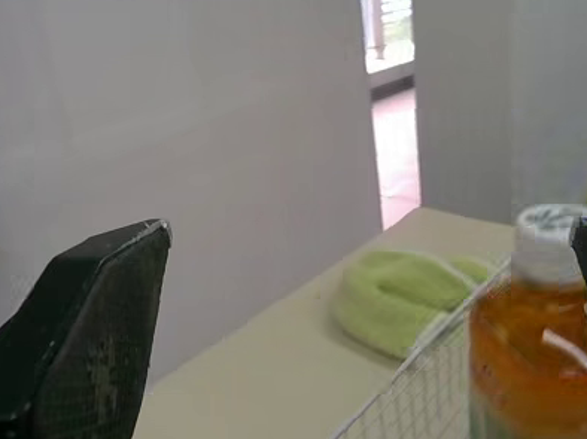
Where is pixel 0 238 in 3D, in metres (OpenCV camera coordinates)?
(-0.314, 0.020, 0.645)

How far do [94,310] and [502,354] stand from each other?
0.456 feet

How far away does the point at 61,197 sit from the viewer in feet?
2.253

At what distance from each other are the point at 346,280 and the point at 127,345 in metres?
0.573

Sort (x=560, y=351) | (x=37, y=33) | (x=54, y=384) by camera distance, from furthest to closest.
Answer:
(x=37, y=33), (x=560, y=351), (x=54, y=384)

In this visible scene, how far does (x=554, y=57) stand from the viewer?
85.5 centimetres

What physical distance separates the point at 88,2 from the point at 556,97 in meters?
0.681

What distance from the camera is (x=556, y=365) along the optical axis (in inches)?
6.66

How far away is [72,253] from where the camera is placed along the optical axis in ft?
0.264

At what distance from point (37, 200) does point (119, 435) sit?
2.127ft

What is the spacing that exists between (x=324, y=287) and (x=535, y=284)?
55.9 centimetres

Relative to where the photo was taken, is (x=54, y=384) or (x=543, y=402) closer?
(x=54, y=384)

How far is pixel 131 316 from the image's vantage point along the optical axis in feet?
0.266

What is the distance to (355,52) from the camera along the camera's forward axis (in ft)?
3.375

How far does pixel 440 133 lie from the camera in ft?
3.260

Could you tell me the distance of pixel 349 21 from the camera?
997 millimetres

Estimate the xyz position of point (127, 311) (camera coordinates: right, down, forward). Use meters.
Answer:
(-0.022, 0.012, 0.079)

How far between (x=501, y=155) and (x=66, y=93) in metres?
0.642

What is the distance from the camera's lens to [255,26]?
0.837 meters

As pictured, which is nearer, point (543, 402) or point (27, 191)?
point (543, 402)

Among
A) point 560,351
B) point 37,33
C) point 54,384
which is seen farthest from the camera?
point 37,33

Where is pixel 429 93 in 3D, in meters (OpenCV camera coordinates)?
(0.234, -0.216, 0.979)
